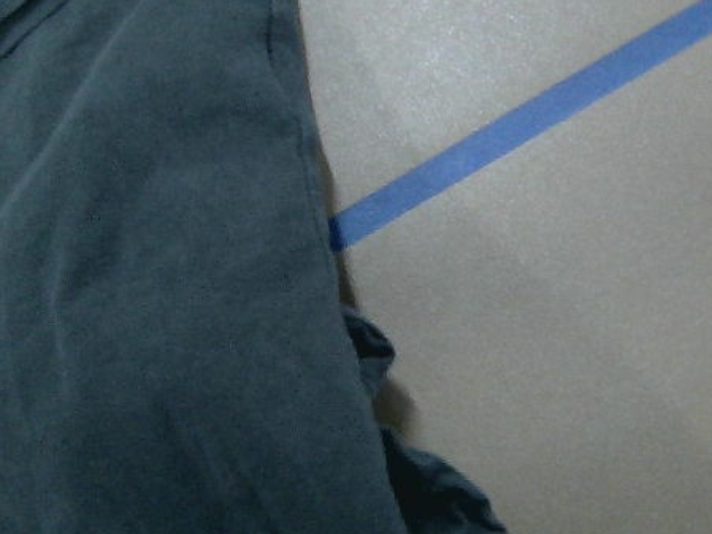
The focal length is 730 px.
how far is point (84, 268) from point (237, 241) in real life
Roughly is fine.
Roughly 0.04 m.
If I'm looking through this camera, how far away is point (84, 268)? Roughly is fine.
0.19 m from the camera.
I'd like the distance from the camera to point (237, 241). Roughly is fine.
Somewhere near 0.19 m.
